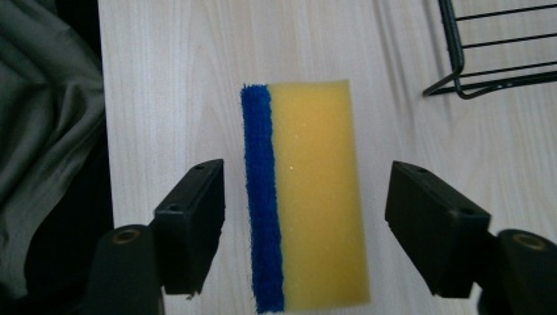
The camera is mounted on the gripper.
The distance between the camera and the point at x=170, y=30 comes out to 20.3cm.
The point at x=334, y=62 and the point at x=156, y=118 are 13.1cm apart.
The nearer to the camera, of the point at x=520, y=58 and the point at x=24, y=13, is the point at x=520, y=58.
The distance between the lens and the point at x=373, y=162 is 19.9cm.
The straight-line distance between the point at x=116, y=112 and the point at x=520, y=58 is 29.4cm.
